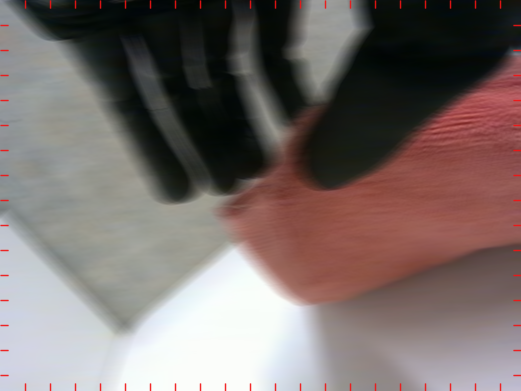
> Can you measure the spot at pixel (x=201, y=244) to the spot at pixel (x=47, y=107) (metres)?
approximately 0.413 meters
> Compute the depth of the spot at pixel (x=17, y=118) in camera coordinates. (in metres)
approximately 0.611 meters
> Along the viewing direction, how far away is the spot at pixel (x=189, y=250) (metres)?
approximately 0.716 meters
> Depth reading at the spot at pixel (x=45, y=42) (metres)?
approximately 0.609 meters
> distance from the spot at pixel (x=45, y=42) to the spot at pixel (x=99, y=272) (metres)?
approximately 0.467 meters
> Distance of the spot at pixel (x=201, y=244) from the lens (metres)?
approximately 0.721 meters
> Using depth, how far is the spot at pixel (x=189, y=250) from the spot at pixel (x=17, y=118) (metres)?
approximately 0.424 meters
